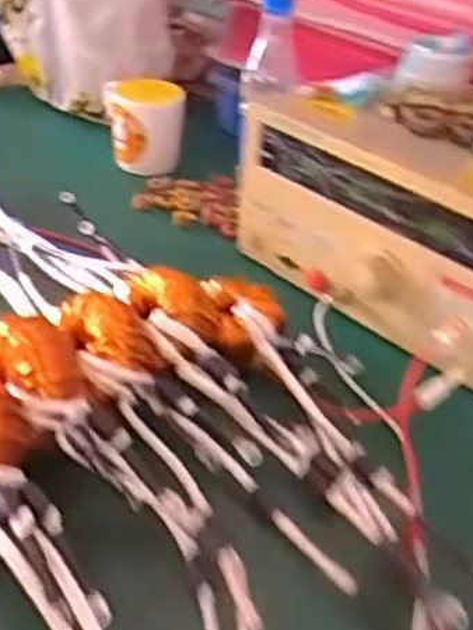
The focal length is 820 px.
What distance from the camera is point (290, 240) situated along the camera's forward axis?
0.809 metres

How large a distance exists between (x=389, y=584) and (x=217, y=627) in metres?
0.115

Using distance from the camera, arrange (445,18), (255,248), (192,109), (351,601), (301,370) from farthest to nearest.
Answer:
(192,109), (445,18), (255,248), (301,370), (351,601)

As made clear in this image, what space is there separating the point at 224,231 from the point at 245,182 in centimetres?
9.6

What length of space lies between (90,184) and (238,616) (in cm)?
64.2

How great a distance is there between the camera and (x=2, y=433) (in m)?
0.520

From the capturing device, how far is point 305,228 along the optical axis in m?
0.788

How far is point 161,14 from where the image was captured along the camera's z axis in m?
1.071

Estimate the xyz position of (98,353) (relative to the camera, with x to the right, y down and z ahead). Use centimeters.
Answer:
(-10.0, 2.9, 60.0)

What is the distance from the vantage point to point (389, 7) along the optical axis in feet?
3.392

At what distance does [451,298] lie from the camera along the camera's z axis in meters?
0.683

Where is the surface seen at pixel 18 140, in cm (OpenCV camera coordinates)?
(-28.1, -22.4, 108.7)

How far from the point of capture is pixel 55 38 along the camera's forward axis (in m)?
1.075

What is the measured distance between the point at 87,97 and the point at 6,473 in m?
0.705

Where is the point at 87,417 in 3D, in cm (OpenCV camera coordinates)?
(-10.1, 7.0, 55.7)

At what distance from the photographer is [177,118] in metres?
0.995

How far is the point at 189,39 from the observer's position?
125.5 cm

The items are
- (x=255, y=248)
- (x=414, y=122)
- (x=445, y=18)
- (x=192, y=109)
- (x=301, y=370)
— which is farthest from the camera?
(x=192, y=109)

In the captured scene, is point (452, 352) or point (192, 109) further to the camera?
point (192, 109)

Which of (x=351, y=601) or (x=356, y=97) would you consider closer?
(x=351, y=601)

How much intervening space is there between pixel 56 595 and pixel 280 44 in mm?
600

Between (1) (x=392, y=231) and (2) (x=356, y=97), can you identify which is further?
(2) (x=356, y=97)

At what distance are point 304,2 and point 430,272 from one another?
52.8 centimetres
